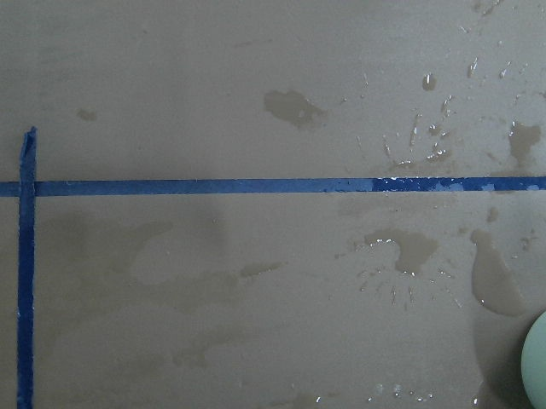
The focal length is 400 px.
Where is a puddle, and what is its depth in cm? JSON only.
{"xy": [496, 290], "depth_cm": 29.1}
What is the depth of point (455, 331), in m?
0.286
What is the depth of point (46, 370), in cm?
25.6
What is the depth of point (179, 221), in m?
0.271
